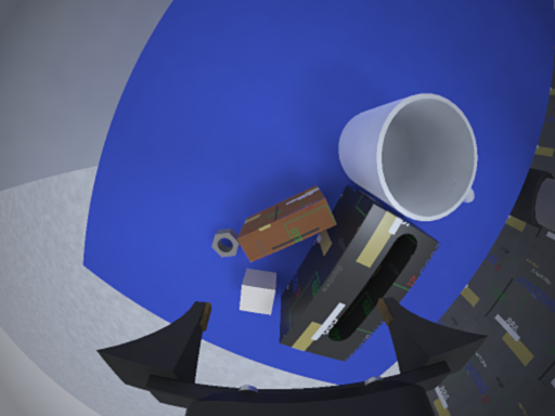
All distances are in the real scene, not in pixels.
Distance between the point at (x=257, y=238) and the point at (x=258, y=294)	7.3 centimeters
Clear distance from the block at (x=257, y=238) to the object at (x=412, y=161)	3.1 centimeters
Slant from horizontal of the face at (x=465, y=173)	89°
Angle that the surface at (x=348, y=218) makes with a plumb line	0°
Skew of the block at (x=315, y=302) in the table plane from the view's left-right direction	64°
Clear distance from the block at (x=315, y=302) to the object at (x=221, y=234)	6.9 centimeters
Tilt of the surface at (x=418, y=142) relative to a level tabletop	90°
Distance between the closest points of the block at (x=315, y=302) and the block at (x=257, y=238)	0.9 centimeters
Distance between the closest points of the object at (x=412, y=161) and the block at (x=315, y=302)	0.5 centimeters
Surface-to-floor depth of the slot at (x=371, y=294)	3.1 centimeters
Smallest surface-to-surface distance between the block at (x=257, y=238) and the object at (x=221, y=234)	1.6 centimeters
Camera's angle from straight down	16°
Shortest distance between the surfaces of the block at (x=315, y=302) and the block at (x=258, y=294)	1.0 centimeters
